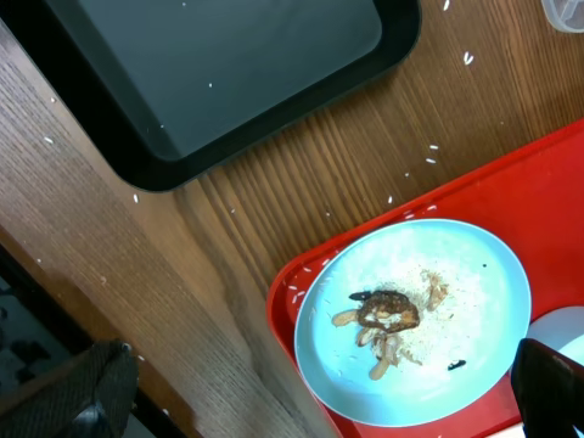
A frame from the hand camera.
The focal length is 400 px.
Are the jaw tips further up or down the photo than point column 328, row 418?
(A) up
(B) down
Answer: A
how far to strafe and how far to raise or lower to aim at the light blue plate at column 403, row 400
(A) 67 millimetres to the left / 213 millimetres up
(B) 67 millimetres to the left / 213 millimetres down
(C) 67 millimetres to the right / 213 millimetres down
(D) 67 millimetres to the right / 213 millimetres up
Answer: C
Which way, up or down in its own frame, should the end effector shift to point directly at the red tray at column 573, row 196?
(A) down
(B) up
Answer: A
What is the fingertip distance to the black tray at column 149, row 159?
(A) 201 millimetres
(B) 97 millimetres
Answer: A
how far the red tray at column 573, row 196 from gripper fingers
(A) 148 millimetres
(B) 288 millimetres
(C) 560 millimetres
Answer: B
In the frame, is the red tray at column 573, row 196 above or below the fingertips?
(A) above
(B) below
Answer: A
